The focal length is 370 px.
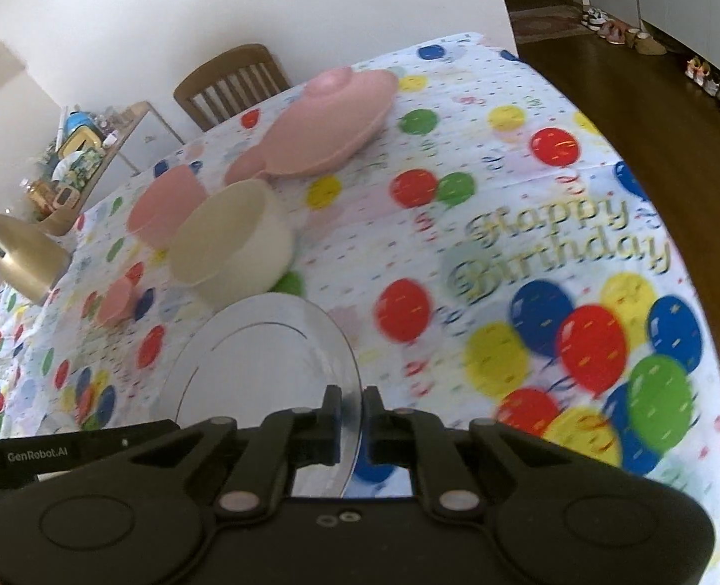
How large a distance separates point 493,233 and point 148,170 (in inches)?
26.48

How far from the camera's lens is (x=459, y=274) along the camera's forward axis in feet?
0.795

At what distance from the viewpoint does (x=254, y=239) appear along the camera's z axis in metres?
0.262

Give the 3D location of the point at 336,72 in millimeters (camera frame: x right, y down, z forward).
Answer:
(-31, -301, 447)

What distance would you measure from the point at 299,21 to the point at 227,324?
3.865 ft

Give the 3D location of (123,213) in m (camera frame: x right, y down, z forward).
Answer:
(-0.445, -0.155, 0.592)

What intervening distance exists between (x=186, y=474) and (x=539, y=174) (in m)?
0.295

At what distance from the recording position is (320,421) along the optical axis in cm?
9.9

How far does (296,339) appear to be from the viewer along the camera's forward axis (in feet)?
0.598

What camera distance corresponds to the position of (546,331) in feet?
0.650

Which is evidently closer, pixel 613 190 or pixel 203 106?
pixel 613 190

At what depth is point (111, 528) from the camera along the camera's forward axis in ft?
0.130

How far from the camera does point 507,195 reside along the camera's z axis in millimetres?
260

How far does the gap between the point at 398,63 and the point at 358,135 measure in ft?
0.725

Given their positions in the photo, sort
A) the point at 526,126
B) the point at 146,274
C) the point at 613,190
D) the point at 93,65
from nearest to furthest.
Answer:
the point at 613,190 → the point at 526,126 → the point at 146,274 → the point at 93,65

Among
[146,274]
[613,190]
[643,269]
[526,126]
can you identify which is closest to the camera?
[643,269]

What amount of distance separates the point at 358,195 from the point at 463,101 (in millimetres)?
165

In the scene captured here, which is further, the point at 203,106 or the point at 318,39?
the point at 203,106

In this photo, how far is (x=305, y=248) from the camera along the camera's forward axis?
316mm

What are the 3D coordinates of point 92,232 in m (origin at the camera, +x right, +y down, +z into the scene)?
(-0.567, -0.134, 0.637)

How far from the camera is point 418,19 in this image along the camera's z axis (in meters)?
0.966

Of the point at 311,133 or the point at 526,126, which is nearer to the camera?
the point at 526,126

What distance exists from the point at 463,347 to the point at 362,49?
1197 mm
